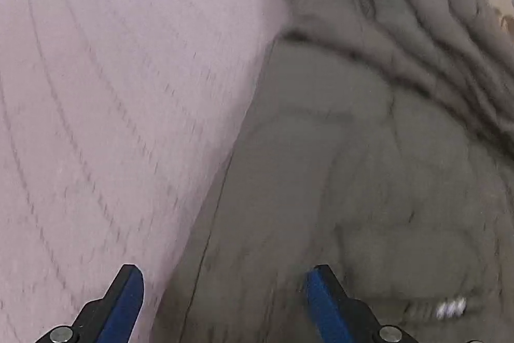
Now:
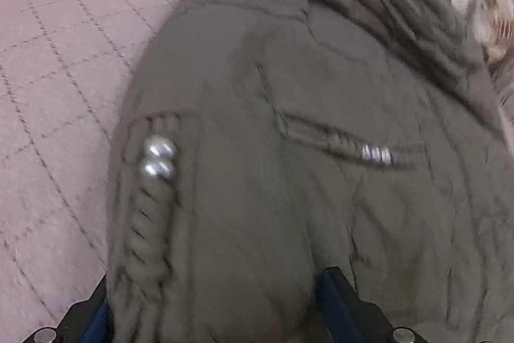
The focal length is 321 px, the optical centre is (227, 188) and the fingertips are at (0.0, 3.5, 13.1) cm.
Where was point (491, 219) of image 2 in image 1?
out of view
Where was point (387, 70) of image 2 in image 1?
[470, 173]
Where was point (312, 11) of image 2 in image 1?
[395, 101]
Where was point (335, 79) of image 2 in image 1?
[419, 209]
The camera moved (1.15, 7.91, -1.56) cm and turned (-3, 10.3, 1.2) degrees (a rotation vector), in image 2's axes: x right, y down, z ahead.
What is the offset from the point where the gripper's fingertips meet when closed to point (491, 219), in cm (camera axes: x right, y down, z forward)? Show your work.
Same point in image 1: out of view, so can't triangulate
Estimated depth ≈ 21.7 cm
Right of the camera ≈ 24.1 cm
Down from the camera ≈ 2.8 cm
Offset = (right, down, depth) - fingertips = (24.1, 2.8, 21.7) - (0.0, 3.5, 13.1) = (24.1, -0.7, 8.6) cm
Would the fingertips close on that exact spot? no
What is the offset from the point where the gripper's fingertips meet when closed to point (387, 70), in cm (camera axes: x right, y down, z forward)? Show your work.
Same point in image 1: (470, 173)
Lens distortion: too large to triangulate
Estimated depth ≈ 25.4 cm
Right of the camera ≈ 14.8 cm
Down from the camera ≈ -10.8 cm
Offset = (right, down, depth) - fingertips = (14.8, -10.8, 25.4) - (0.0, 3.5, 13.1) = (14.8, -14.3, 12.3) cm
Would the fingertips close on that exact spot? no
